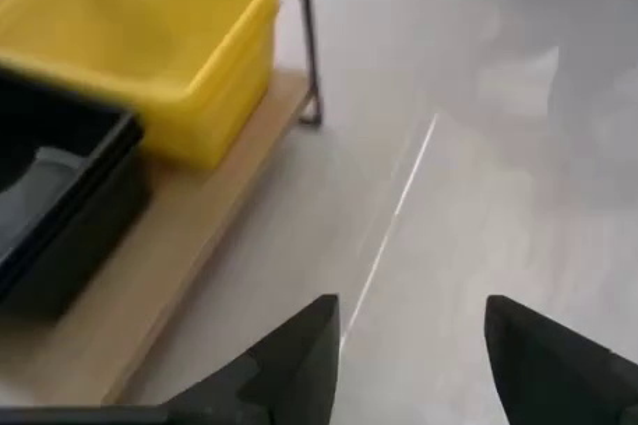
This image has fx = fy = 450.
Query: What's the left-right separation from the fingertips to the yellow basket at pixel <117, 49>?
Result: Left: 20.8 cm.
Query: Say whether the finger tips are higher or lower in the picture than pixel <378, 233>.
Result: Lower.
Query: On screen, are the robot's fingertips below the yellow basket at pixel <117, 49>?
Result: Yes.
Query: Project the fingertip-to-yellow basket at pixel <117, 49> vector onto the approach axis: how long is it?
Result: 27.7 cm.
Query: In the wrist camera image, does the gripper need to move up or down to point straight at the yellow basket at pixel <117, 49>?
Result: Up.
